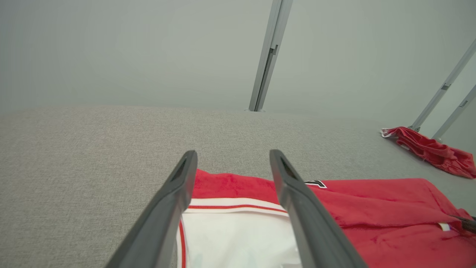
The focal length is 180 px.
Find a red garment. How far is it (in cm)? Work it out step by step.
Pixel: (438, 158)
Edges: (426, 160), (434, 139)
Size in pixels = √((434 - 426)² + (160 - 139)²) = 22 px
Physical size ≈ 5.0 cm
Depth = focal length × physical size / size in pixels = 180 × 5.0 / 22 = 40.9 cm
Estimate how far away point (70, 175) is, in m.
0.22
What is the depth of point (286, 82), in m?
0.77
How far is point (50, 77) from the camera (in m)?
0.57
